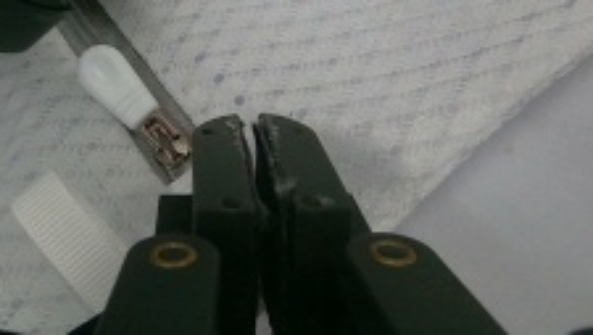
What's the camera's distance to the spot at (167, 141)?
Looks like 10.3 cm.

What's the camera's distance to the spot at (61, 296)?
Somewhere near 9.6 cm.

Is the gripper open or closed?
The gripper is closed or very nearly so, with only a narrow gap between its fingers.

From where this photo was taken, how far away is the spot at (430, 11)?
Somewhere near 12.5 cm.

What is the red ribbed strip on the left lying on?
The ribbed strip is white, and it's on a white textured surface.

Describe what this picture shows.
A dark gripper with two fingers is seen over a pale, textured fabric-like surface, with a grey metallic strip, a white rounded piece with a metal end and a white ribbed strip on the left.

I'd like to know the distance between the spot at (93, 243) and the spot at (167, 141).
Estimated: 2.5 cm.

